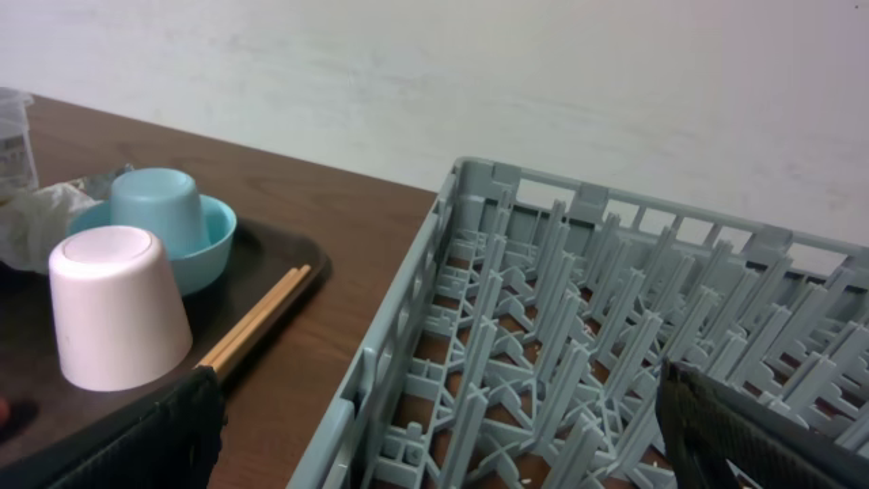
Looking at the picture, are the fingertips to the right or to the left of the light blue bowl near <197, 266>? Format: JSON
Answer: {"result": "right"}
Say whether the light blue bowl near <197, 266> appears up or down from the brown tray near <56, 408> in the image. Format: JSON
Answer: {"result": "up"}
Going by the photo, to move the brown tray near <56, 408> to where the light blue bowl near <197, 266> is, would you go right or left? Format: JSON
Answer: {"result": "right"}
